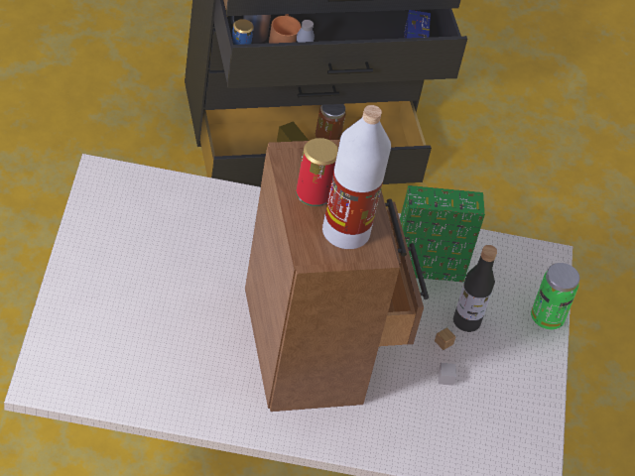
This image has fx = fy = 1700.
Prompt: distance from camera to the box near (443,229) in metres?
Response: around 3.50 metres

Prompt: Between the bottle near (357,181) and the block near (446,374), which is further from where the shot was taken?
Response: the block

Prompt: How far is the can near (317,172) from where the picture was taken in metres?
Response: around 3.05 metres

